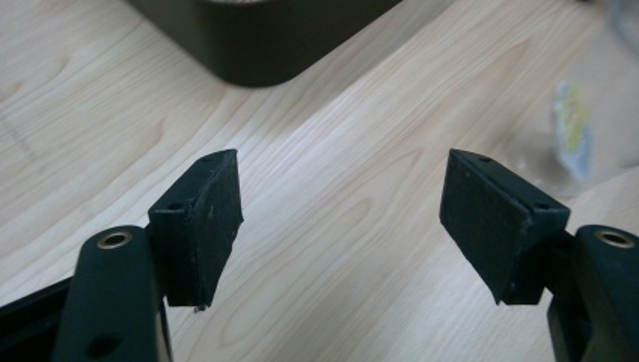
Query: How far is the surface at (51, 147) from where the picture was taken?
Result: approximately 0.199 metres
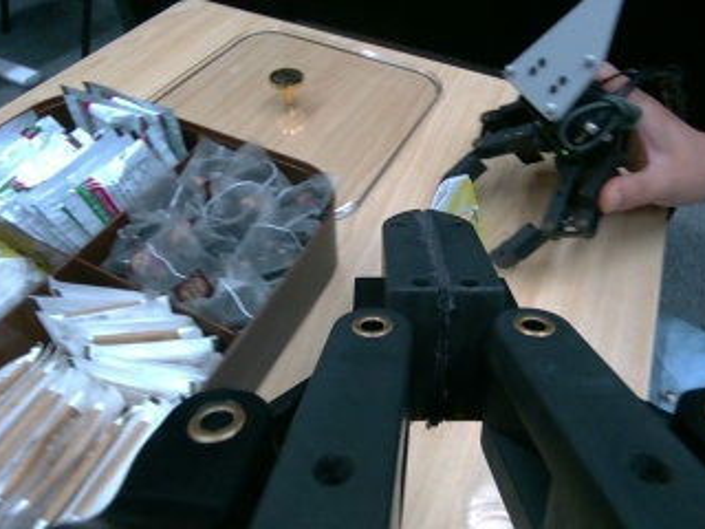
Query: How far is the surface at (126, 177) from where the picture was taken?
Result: approximately 0.326 metres
